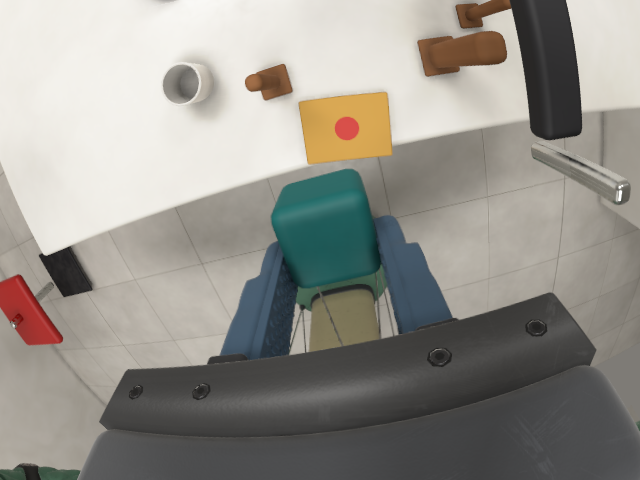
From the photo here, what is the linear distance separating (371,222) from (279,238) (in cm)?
3.7

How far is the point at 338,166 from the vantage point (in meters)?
1.384

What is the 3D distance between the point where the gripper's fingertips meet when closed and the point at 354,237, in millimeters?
28

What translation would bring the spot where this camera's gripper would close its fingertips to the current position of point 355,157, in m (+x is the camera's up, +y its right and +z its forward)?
(0.155, 0.058, 0.427)

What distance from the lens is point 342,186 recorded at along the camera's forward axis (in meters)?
0.126

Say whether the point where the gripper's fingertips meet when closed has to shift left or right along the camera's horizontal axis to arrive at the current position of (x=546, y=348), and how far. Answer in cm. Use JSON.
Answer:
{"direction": "right", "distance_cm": 3.5}

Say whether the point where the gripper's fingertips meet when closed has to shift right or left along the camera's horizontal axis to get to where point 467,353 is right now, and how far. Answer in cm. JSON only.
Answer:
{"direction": "right", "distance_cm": 2.0}

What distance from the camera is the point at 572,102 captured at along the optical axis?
0.181 metres

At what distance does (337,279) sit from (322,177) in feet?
0.152

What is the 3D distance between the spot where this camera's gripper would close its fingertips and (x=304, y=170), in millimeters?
1283

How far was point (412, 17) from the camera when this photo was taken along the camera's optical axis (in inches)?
18.15

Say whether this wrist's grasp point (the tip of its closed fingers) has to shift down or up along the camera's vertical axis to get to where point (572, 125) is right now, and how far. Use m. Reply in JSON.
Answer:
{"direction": "up", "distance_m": 0.094}

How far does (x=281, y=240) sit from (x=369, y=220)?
0.117 feet

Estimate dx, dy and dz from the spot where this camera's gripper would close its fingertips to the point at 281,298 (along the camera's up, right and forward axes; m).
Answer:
(-0.019, -0.021, -0.033)

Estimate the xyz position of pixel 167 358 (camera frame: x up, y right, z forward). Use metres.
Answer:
(-0.849, -1.092, 2.033)

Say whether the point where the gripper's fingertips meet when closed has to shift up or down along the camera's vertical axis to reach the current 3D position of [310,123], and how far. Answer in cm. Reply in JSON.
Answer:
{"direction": "up", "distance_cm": 21.1}

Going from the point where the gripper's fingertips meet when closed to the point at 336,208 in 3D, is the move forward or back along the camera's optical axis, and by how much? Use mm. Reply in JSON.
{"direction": "back", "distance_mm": 32}

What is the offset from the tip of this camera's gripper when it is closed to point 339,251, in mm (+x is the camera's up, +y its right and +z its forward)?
(-1, 1, -24)

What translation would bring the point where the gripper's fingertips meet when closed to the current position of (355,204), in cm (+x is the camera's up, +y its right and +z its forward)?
(1.6, 0.6, -3.3)

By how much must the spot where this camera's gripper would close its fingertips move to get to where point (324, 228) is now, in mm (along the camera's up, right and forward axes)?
(8, -5, -28)
